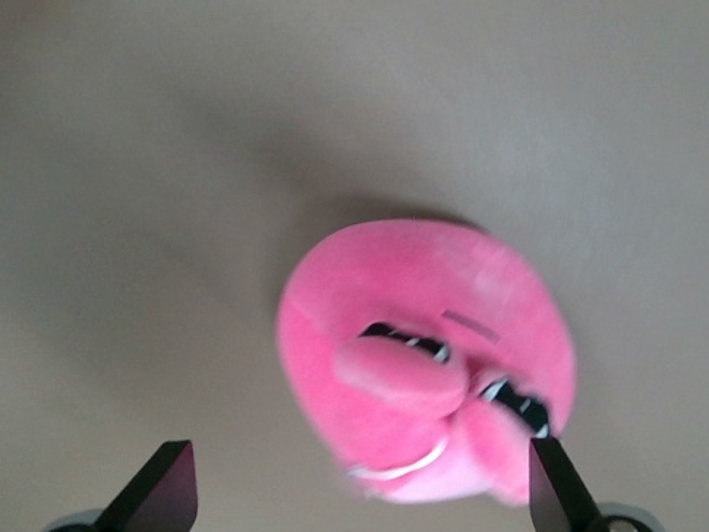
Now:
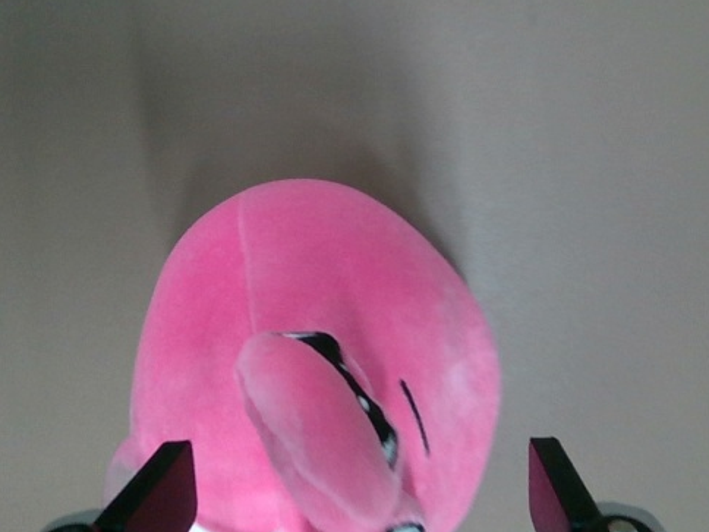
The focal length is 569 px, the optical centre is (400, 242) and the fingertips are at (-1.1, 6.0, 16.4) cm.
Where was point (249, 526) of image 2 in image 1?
[420, 450]
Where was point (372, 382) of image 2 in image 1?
[426, 326]
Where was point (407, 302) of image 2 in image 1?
[414, 268]
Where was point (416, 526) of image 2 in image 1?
[501, 380]
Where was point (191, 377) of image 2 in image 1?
[334, 399]
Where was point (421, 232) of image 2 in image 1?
[401, 216]
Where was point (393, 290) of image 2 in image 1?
[399, 269]
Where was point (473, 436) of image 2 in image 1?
[528, 306]
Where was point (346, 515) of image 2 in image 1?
[430, 399]
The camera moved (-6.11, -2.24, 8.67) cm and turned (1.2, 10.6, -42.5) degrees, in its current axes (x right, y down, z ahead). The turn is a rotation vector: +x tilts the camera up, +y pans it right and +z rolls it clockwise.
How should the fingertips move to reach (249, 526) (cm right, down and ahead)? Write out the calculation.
Match in image 1: (420, 450)
Lens distortion: small
Without the rotation = (420, 450) rotated by (-1.2, -10.6, 42.5) degrees = (166, 389)
Disparity in y = 389 - 526 = -137 px
Pixels from centre = 389 - 242 = 147 px
Depth = (focal length * move down - pixels from centre * move ahead) / disparity = (569 * (-2.24) - 147 * 8.67) / (-137) = (-1274.56 - 1274.49) / (-137) = -2549.05 / (-137) = 18.6 cm
Right of the camera = (x - centre x) * depth / focal length = (249 - 400) * 18.6 / 569 = -4.9 cm
Down from the camera = (y - centre y) * depth / focal length = (526 - 242) * 18.6 / 569 = 9.3 cm
From the fingertips = (right, down, depth) - fingertips = (-4.9, 9.3, 18.6) - (-1.1, 6.0, 16.4) = (-3.8, 3.3, 2.2) cm
Would closing now pinch that exact spot? no
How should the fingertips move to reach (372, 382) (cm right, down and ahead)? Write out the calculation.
Match in image 1: (426, 326)
Lens distortion: small
Without the rotation = (426, 326) rotated by (-1.2, -10.6, 42.5) degrees = (260, 296)
Disparity in x = 260 - 372 = -112 px
Pixels from centre = 260 - 400 = -140 px
Depth = (focal length * move right - pixels from centre * move ahead) / disparity = (569 * (-6.11) - (-140) * 8.67) / (-112) = (-3476.59 - (-1213.8)) / (-112) = -2262.79 / (-112) = 20.2 cm
Right of the camera = (x - centre x) * depth / focal length = (372 - 400) * 20.2 / 569 = -1.0 cm
Down from the camera = (y - centre y) * depth / focal length = (382 - 242) * 20.2 / 569 = 5.0 cm
From the fingertips = (right, down, depth) - fingertips = (-1.0, 5.0, 20.2) - (-1.1, 6.0, 16.4) = (0.1, -1.0, 3.8) cm
Would closing now pinch that exact spot? no
